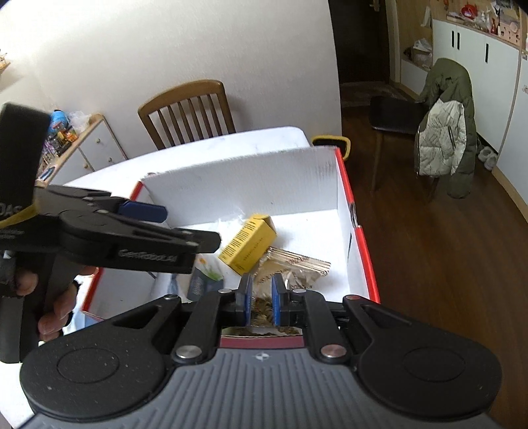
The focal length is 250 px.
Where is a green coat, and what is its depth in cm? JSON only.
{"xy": [448, 81], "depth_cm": 75.7}
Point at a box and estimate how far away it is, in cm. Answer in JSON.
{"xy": [257, 234], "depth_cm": 29.8}
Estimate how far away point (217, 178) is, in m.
0.323
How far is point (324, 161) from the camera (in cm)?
28.9
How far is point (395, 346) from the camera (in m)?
0.054
